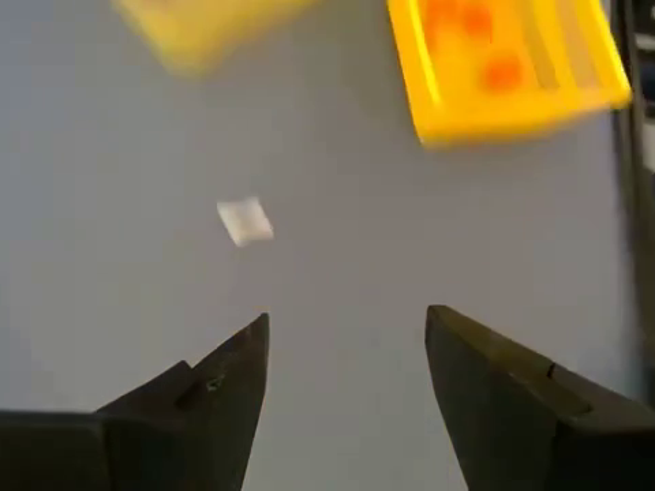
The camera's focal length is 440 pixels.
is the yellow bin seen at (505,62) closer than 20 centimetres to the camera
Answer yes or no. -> no
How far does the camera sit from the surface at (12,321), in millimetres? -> 228 millimetres
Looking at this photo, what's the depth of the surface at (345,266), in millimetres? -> 263 millimetres
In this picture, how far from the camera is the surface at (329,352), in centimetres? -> 24.8 centimetres
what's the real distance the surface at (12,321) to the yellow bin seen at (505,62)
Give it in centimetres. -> 35.0 centimetres
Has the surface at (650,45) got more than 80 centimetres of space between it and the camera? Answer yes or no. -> no
